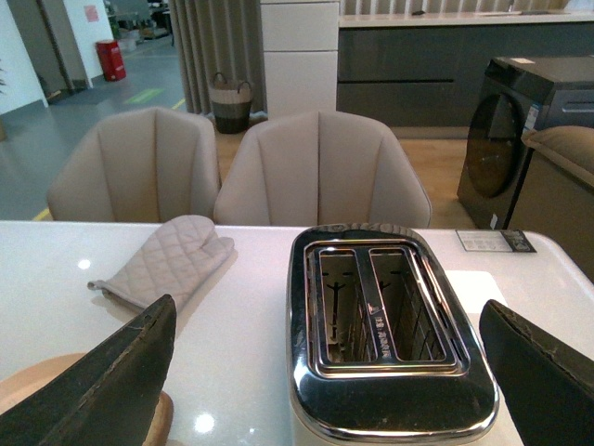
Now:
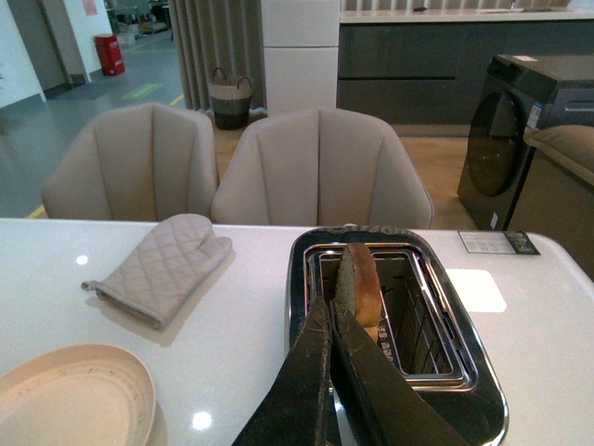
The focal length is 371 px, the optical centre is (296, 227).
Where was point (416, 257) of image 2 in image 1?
[412, 253]
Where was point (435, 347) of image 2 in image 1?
[431, 337]
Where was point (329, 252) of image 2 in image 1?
[329, 248]
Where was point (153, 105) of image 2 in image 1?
[156, 109]
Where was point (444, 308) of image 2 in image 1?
[439, 300]
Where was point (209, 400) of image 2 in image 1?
[213, 393]
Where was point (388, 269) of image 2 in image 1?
[385, 265]
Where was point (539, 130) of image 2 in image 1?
[537, 131]
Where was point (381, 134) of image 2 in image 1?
[380, 136]
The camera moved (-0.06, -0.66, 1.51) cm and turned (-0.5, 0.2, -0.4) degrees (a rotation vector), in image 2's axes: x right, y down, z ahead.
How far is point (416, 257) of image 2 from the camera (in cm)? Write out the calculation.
Match in image 1: (412, 253)
Lens distortion: small
Corrected for the turn = (412, 253) rotated by (0.5, -0.2, 0.4) degrees = (410, 251)
Disparity in x = 410 - 416 = -6 px, too small to triangulate
Depth by eye ~ 38.4 cm
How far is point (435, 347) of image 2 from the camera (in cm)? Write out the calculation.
Match in image 1: (431, 337)
Lens distortion: small
Corrected for the turn = (431, 337) rotated by (0.5, -0.2, 0.4) degrees = (428, 334)
Disparity in y = 334 - 347 = -13 px
Pixels from centre = 334 - 227 = 107 px
Depth = (focal length * move down - pixels from centre * move ahead) / disparity = (371 * (-0.66) - 107 * 1.51) / (-13) = (-244.86 - 161.57) / (-13) = -406.43 / (-13) = 31.3 cm
